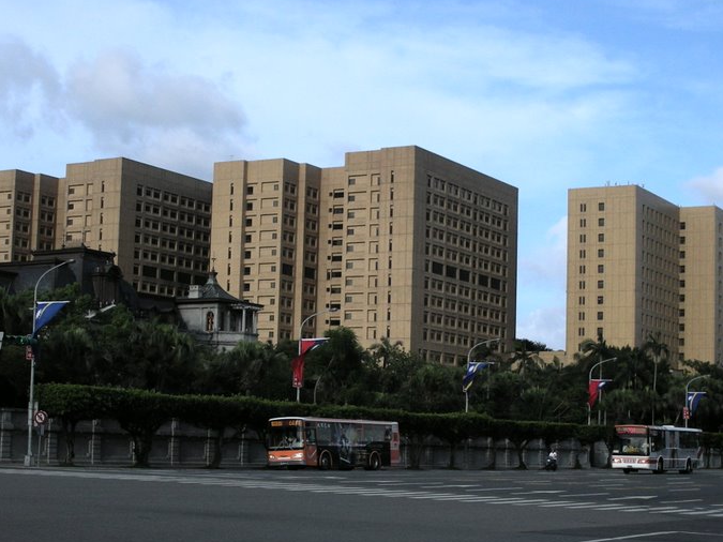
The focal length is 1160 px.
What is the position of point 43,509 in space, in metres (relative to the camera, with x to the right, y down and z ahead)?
(-6.13, 4.60, 21.94)

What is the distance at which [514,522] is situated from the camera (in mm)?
24498

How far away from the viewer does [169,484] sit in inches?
1410

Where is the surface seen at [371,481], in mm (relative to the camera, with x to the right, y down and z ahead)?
(371, 8184, 44821)

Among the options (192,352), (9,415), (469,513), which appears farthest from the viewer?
(192,352)

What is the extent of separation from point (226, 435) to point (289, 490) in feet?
119

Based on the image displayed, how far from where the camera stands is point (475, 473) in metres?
64.9

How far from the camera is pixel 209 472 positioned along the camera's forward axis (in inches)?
2042

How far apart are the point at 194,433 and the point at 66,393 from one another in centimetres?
1579

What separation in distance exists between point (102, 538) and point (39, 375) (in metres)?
51.8

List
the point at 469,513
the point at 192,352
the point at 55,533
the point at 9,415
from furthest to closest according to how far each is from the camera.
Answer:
the point at 192,352 → the point at 9,415 → the point at 469,513 → the point at 55,533

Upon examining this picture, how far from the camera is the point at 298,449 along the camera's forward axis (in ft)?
195

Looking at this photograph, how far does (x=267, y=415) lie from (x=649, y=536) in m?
44.7

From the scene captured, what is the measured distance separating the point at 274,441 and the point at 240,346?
18.6 metres

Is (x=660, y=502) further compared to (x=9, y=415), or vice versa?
(x=9, y=415)

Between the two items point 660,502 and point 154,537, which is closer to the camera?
point 154,537

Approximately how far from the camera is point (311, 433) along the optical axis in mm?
59726

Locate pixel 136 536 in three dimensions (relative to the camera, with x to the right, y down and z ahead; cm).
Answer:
(-342, 404, 1737)

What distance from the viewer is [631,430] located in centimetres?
7948

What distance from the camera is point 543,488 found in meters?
45.0

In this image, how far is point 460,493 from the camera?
37.7 meters

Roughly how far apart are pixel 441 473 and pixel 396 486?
71.0 ft

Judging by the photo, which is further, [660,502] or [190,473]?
[190,473]
